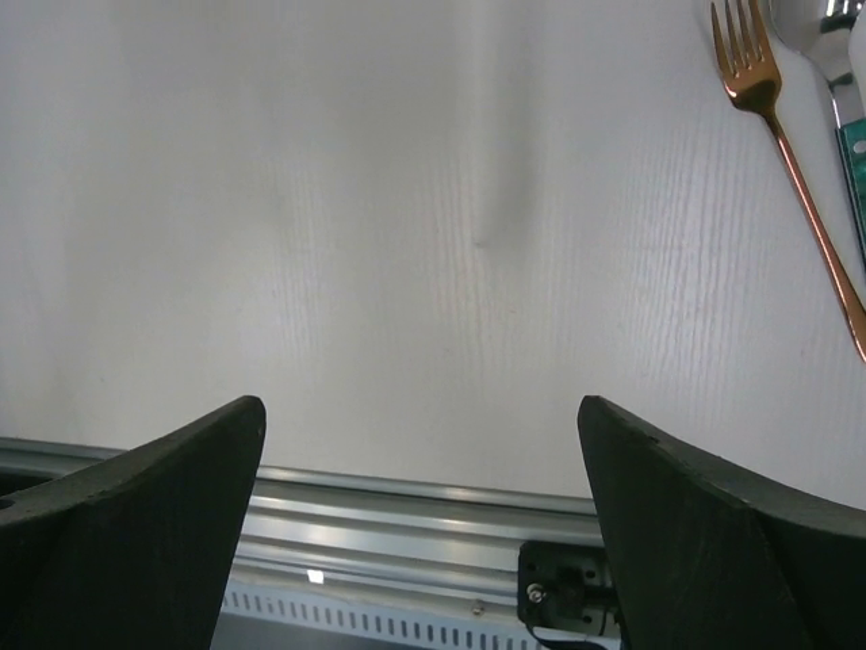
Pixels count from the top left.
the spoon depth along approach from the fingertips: 18.9 centimeters
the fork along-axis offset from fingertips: 18.8 centimeters
